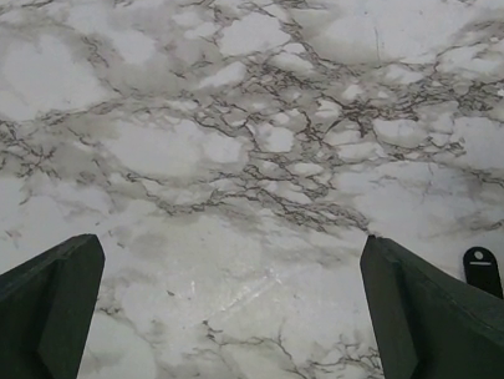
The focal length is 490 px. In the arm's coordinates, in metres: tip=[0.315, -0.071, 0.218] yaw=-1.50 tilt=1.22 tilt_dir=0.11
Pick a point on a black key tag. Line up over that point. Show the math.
Black key tag: at (482, 274)
Spot straight below the gripper: (274, 312)
Offset right in the image ≈ 0.141 m
Offset up in the image ≈ 0.021 m
Image right, in the arm's axes = (cos(yaw), sin(yaw)) = (cos(-1.50), sin(-1.50)) = (0.071, -0.997)
Image up, in the arm's axes = (-sin(yaw), cos(yaw)) = (0.997, 0.071)
Move = offset right · image right + offset up · image up = 0.141 · (0.071, -0.997) + 0.021 · (0.997, 0.071) = (0.031, -0.139) m
Target = tip + move = (0.315, -0.071) + (0.031, -0.139) = (0.346, -0.210) m
Distance to move = √(0.031² + (-0.139)²) = 0.142 m
Already lined up (within 0.02 m)? 0.142 ≥ 0.02, so no
